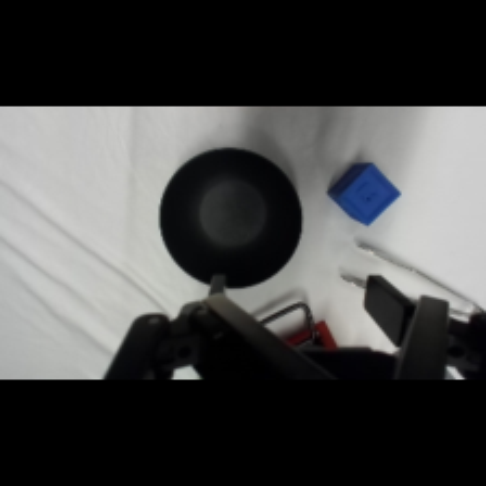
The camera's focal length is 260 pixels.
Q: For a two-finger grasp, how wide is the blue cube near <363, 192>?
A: 61 mm
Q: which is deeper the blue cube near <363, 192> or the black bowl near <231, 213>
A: I think the black bowl.
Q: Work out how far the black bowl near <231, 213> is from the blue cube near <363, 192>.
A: The distance is about 176 mm.
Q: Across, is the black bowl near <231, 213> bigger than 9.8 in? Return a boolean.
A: False
